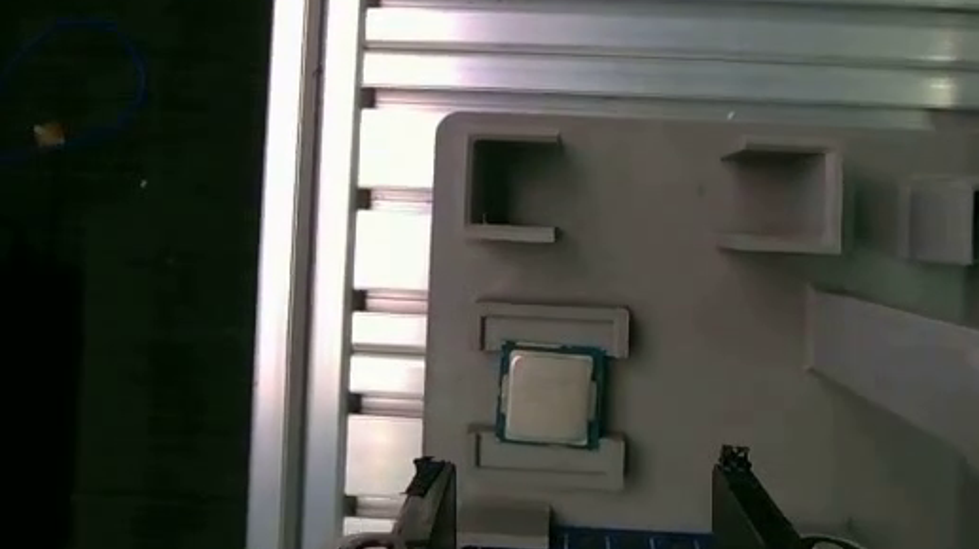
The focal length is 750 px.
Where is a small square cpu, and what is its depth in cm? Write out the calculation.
Position in the image: (551, 383)
Edges: (499, 391), (603, 399)
Size in pixels = sqrt((603 - 499)^2 + (399 - 391)^2) = 104 px
Real size ≈ 3.8 cm
Depth = focal length * real size / size in pixels = 750 * 3.8 / 104 = 27.4 cm
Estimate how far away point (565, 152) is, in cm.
28.5
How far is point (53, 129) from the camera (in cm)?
117.0
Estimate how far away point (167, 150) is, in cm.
116.5
